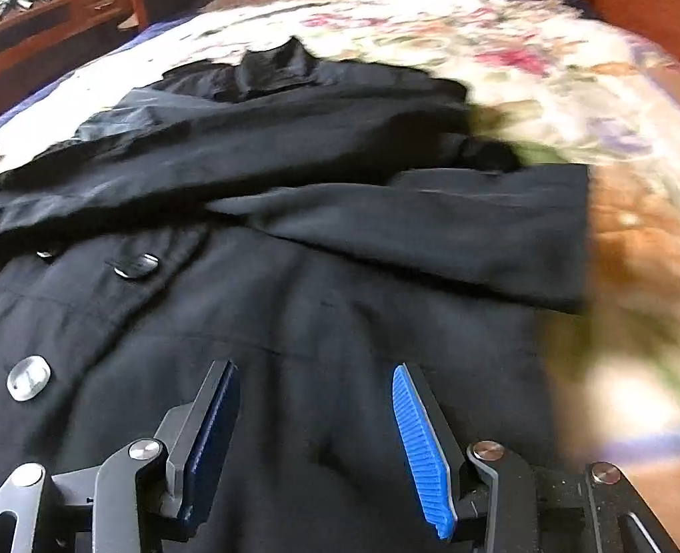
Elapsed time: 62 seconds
Estimate the distance between the camera and the spot at [315, 344]. Reply in plain English.
It's roughly 163 mm from the lens.
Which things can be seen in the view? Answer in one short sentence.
A black garment with buttons, a floral cover and two gripper fingers are in view.
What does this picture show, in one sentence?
A robotic gripper with blue-padded fingers is positioned over a black buttoned garment lying on a floral-patterned bedspread.
Tell me how far it is between the spot at [242, 405] and the coat at [253, 333]. Reply in plain English.
It's about 34 mm.
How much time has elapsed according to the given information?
62 seconds
Compare the depth of the spot at [329, 221] and the spot at [470, 266]. Which is farther? Reply in plain English.
The spot at [329, 221] is further.
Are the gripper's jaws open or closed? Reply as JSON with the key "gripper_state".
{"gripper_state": "open"}
I need to know which is nearer the camera, the spot at [294, 5] or the coat at [253, 333]. Reply in plain English.
The coat at [253, 333] is closer.
